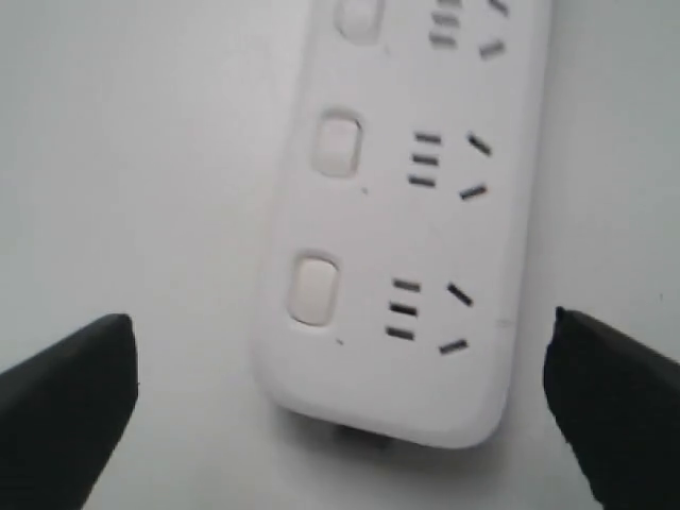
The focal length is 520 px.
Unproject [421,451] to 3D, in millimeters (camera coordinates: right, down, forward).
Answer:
(27, 70, 168)

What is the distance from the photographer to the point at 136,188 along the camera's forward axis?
19.4cm

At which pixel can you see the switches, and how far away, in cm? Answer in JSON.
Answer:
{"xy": [312, 289], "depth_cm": 14.8}

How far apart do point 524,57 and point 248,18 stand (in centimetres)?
10.7

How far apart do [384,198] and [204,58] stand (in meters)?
0.100

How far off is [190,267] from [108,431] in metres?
0.082

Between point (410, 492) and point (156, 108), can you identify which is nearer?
point (410, 492)

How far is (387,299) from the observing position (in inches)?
5.73

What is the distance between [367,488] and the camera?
16.7 centimetres

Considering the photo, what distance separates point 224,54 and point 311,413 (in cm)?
13.7

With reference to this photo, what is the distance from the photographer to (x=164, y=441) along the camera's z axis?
175 mm

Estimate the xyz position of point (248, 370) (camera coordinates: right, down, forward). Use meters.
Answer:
(-0.030, 0.047, 0.178)

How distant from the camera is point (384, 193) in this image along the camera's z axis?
0.153m

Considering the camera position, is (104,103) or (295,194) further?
(104,103)

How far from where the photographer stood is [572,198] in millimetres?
181

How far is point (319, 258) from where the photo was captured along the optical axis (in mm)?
151

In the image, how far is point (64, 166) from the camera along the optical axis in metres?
0.199

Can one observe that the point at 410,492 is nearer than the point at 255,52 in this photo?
Yes
